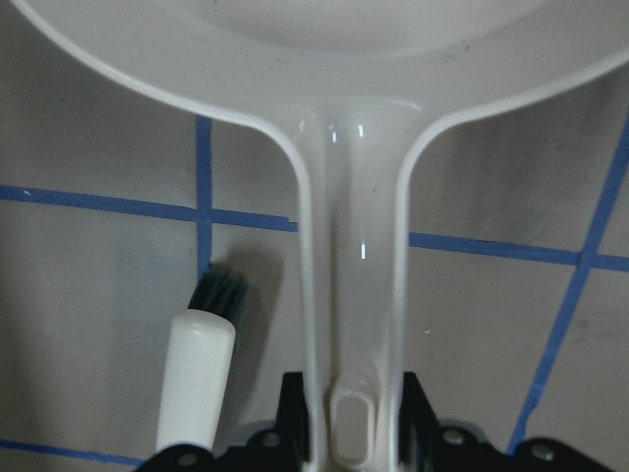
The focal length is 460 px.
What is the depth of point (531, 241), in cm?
28.5
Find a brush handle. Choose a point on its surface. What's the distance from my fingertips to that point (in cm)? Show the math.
Where the fingertips would meet: pixel (350, 401), depth ≈ 16.0 cm
Brush handle: pixel (201, 336), depth ≈ 26.1 cm
Ahead = object depth - fingertip depth = 26.1 - 16.0 = 10.1 cm
Right of the fingertips ≈ -7.7 cm
Down from the fingertips ≈ -0.1 cm
Total distance = √(ahead² + right² + down²) = √(10.1² + (-7.7)² + (-0.1)²) = 12.7 cm
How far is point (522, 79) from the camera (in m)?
0.137
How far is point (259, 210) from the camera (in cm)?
28.9
